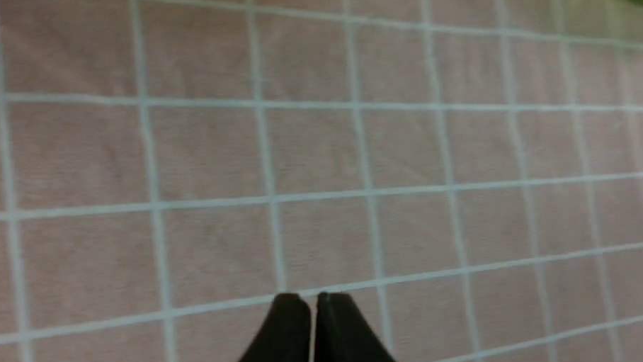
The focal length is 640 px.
Input: What depth does the camera see the surface at (148, 105) at, in meters?
Output: 0.232
Input: Give the depth of the surface at (518, 295) relative to the camera. Report lengths in meters.
Output: 0.309
Input: As seen in the photo, which lies farther from the camera: the surface at (299, 37) or the surface at (520, 339)?
Output: surface at (520, 339)
Input: Tell me how far into the scene the surface at (70, 259) sits, measured from the camera. Report lengths in meters.
Output: 0.215
Input: Tell me the distance from the viewpoint to the surface at (172, 212). Report lengths in meters.
Output: 0.233
Input: Estimate the true distance between the surface at (520, 339) and the surface at (388, 6). Report lengths in meters.
Output: 0.168
